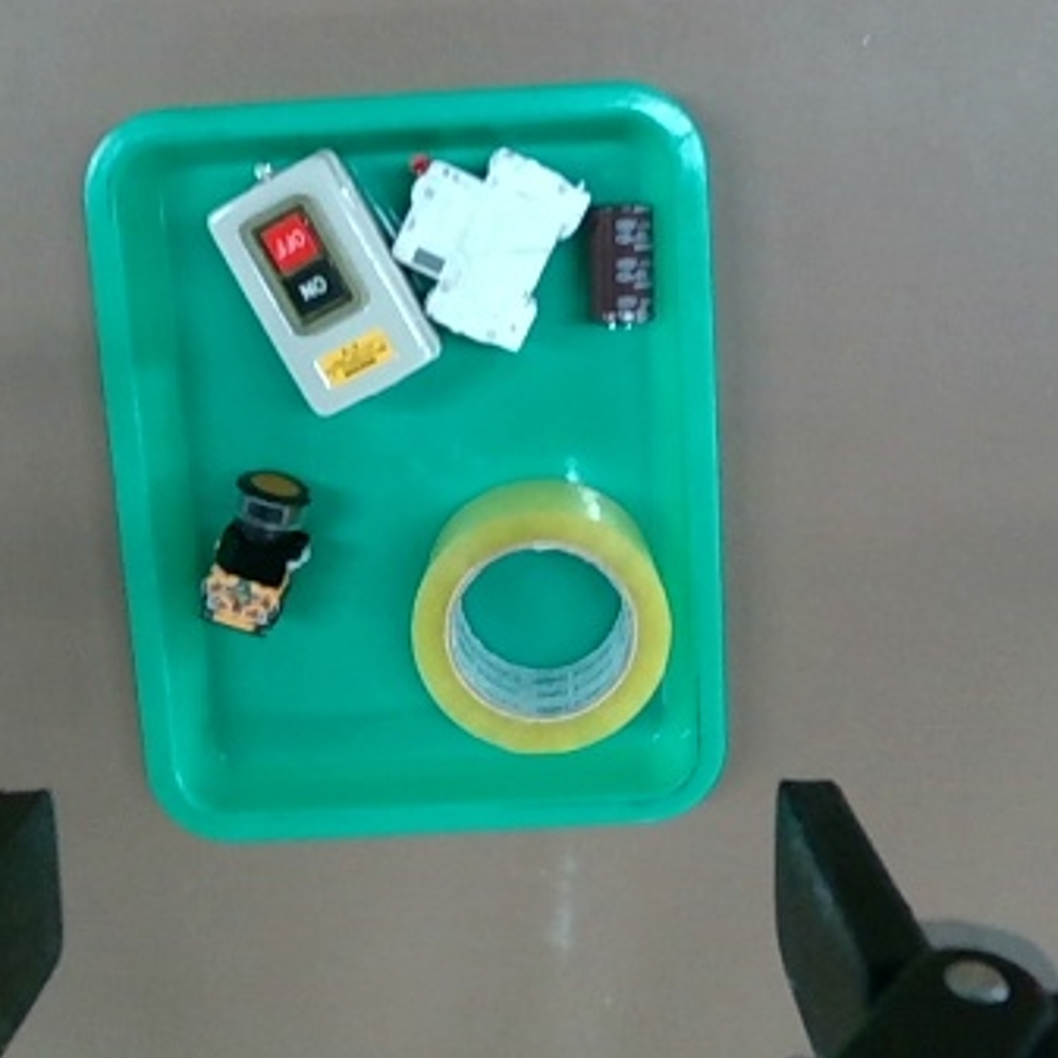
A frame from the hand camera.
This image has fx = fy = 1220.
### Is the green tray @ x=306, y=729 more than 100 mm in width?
yes

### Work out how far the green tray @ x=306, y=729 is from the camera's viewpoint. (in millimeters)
approx. 581 mm

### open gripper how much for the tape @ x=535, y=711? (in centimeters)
approx. 10.8 cm

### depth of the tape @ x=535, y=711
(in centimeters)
approx. 53.2 cm

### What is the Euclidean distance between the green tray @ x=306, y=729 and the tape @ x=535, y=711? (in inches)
approx. 4.8 in

